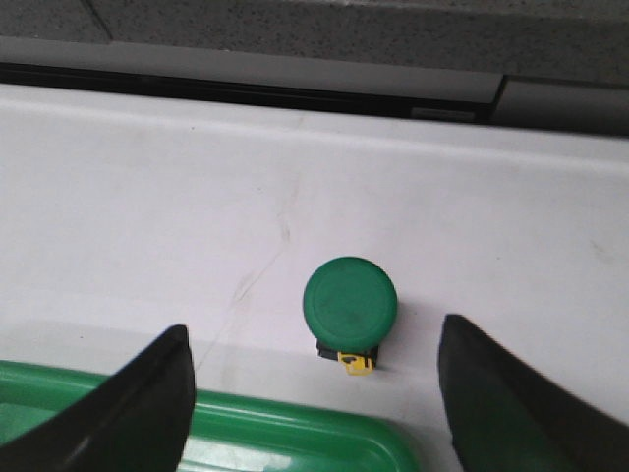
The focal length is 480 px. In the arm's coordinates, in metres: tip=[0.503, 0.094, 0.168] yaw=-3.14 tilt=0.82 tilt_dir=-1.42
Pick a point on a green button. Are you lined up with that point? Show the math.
Green button: pixel (350, 299)
Spot straight below the gripper: (364, 407)
Error right in the picture ≈ 0.003 m
Error up in the picture ≈ 0.033 m
Picture right, in the arm's axes = (cos(yaw), sin(yaw)) = (cos(-3.14), sin(-3.14)) = (-1.000, -0.002)
Picture up, in the arm's axes = (-sin(yaw), cos(yaw)) = (0.002, -1.000)
Move = error right × picture right + error up × picture up = 0.003 × (-1.000, -0.002) + 0.033 × (0.002, -1.000) = (-0.003, -0.033) m
New position = tip + move = (0.503, 0.094) + (-0.003, -0.033) = (0.500, 0.061) m
Distance to move = √((-0.003)² + (-0.033)²) = 0.033 m
Lined up (within 0.02 m)? 0.033 ≥ 0.02, so no
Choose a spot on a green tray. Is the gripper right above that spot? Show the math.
Green tray: pixel (239, 433)
Spot straight below the gripper: (364, 407)
Error right in the picture ≈ -0.058 m
Error up in the picture ≈ -0.010 m
Picture right, in the arm's axes = (cos(yaw), sin(yaw)) = (cos(-3.14), sin(-3.14)) = (-1.000, -0.002)
Picture up, in the arm's axes = (-sin(yaw), cos(yaw)) = (0.002, -1.000)
Move = error right × picture right + error up × picture up = -0.058 × (-1.000, -0.002) + (-0.010) × (0.002, -1.000) = (0.058, 0.010) m
New position = tip + move = (0.503, 0.094) + (0.058, 0.010) = (0.561, 0.104) m
Distance to move = √(0.058² + 0.010²) = 0.059 m
Lined up (within 0.02 m)? 0.059 ≥ 0.02, so no
